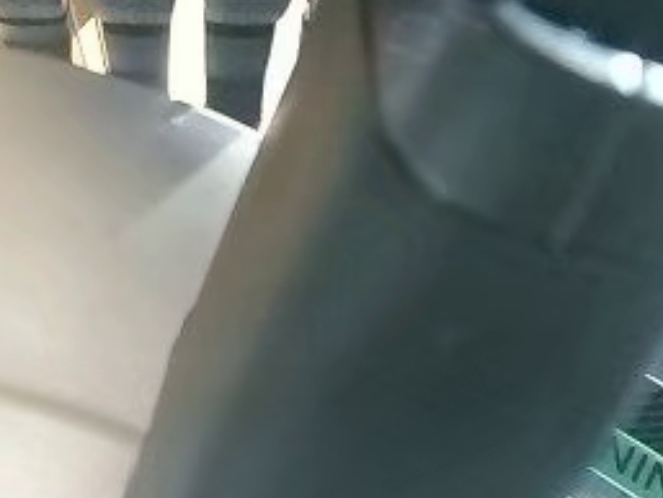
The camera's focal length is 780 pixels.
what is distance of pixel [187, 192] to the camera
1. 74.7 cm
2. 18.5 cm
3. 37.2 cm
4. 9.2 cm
4.
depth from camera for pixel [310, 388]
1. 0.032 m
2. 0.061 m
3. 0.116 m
2.
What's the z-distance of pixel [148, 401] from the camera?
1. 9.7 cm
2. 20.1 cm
1.
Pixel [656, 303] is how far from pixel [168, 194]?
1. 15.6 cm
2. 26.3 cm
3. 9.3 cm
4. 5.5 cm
4.
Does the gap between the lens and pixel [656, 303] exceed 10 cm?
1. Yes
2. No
2.
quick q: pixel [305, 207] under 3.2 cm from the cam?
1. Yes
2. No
2.
